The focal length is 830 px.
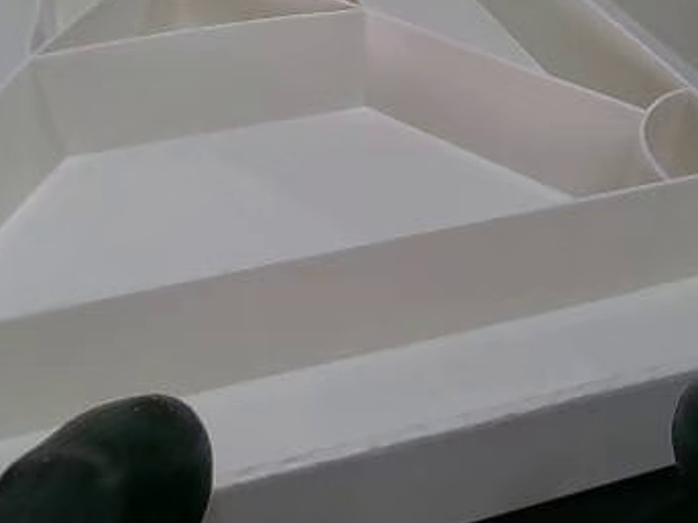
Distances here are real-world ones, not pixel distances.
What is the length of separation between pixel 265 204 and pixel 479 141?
0.06 m

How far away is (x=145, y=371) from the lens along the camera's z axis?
0.14m

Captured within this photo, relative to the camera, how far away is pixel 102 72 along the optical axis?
0.21 metres

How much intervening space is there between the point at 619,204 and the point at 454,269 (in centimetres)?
3.6

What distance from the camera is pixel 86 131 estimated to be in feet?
0.68

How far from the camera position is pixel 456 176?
0.673ft

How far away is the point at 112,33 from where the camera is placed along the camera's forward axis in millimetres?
233

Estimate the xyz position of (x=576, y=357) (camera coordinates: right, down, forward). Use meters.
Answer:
(0.043, 0.018, 0.154)

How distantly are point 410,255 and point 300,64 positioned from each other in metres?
0.08

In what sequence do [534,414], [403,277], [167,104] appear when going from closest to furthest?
[534,414] < [403,277] < [167,104]

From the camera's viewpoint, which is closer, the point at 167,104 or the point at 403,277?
the point at 403,277

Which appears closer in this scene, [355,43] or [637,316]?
[637,316]

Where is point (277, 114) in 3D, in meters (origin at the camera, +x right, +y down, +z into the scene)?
(-0.019, -0.039, 0.221)

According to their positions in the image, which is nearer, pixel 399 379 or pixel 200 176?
pixel 399 379

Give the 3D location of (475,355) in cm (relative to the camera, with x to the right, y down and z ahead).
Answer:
(2.4, 1.8, 15.5)

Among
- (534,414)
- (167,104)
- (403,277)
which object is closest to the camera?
(534,414)

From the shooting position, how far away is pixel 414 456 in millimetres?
117

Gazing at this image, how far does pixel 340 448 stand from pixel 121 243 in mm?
90

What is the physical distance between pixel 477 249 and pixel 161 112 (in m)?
0.10

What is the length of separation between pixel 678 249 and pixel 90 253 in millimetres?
124

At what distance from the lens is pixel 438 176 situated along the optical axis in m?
0.20

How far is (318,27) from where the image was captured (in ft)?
0.71

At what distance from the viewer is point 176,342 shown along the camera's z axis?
14.5cm
